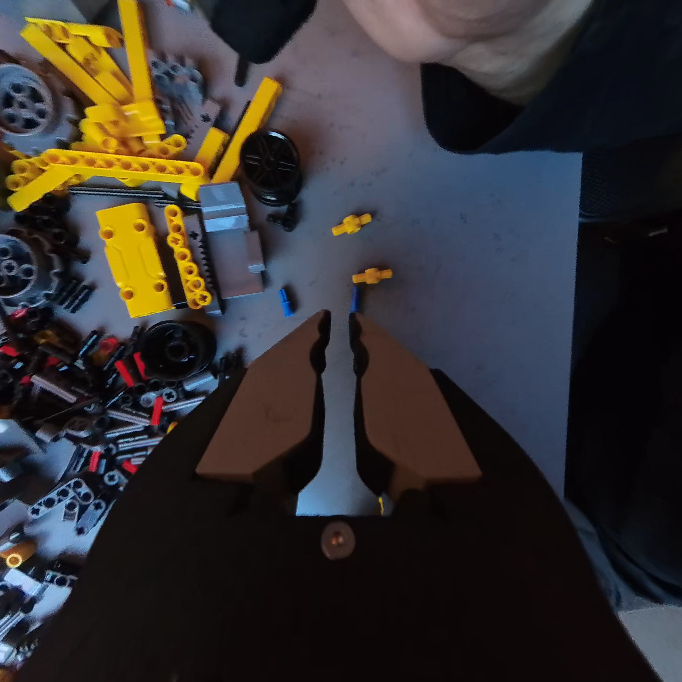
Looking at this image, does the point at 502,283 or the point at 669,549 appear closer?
the point at 502,283

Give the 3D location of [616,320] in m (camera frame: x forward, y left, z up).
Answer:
(0.278, -0.268, 0.020)

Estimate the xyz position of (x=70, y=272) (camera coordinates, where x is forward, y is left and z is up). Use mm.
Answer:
(153, 145, 37)

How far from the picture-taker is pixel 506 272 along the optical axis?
0.180 m

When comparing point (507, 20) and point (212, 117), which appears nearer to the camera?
point (507, 20)

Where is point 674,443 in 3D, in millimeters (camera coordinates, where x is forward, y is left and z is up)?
(212, -247, -76)

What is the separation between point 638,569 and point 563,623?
0.407 m

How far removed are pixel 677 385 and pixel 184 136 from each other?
0.376 metres

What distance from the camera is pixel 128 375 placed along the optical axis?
155mm

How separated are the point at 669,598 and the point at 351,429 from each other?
40.5cm

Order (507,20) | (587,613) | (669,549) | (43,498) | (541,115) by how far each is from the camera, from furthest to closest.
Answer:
(669,549)
(43,498)
(541,115)
(507,20)
(587,613)

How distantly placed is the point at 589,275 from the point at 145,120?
14.94 inches

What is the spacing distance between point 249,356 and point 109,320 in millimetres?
77

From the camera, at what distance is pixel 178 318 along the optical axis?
0.162m

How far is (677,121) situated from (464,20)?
6.40 inches

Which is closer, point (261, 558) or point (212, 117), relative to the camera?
point (261, 558)

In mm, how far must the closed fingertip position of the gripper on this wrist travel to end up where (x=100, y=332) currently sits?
132

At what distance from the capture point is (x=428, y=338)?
0.178 metres

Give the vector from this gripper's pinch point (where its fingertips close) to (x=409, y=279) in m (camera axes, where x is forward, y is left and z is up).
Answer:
(0.022, -0.042, 0.023)

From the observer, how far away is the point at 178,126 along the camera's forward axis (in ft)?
0.502

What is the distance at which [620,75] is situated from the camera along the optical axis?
115 millimetres

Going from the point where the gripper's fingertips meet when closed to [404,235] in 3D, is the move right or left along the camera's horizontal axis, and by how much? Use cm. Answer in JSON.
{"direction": "right", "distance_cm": 3.8}

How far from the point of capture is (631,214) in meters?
0.230

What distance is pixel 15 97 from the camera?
13.3 centimetres

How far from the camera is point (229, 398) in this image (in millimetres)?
83

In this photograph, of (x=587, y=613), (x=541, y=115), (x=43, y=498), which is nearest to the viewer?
(x=587, y=613)

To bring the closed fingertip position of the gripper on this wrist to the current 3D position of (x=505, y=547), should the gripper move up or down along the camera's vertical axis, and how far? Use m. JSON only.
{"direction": "down", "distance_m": 0.053}
